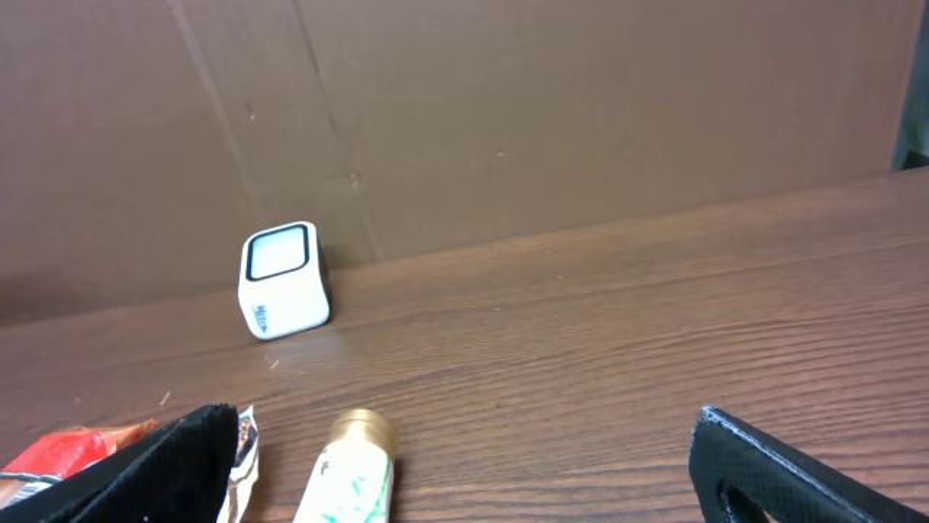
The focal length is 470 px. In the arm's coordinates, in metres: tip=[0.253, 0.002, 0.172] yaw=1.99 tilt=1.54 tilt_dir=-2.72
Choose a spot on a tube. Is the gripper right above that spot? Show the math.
Tube: pixel (350, 485)
Going straight down, the gripper lands: below the picture
Error right in the picture ≈ -0.094 m
Error up in the picture ≈ 0.113 m
Picture right, in the arm's axes = (cos(yaw), sin(yaw)) = (cos(1.99), sin(1.99)) = (-0.407, 0.913)
Picture up, in the arm's axes = (-sin(yaw), cos(yaw)) = (-0.913, -0.407)
Move = error right · picture right + error up · picture up = -0.094 · (-0.407, 0.913) + 0.113 · (-0.913, -0.407) = (-0.065, -0.132) m
Goal = tip + move = (0.253, 0.002) + (-0.065, -0.132) = (0.188, -0.130) m
Length of the move = √((-0.065)² + (-0.132)²) = 0.147 m
Lined up (within 0.02 m)? 0.147 ≥ 0.02, so no
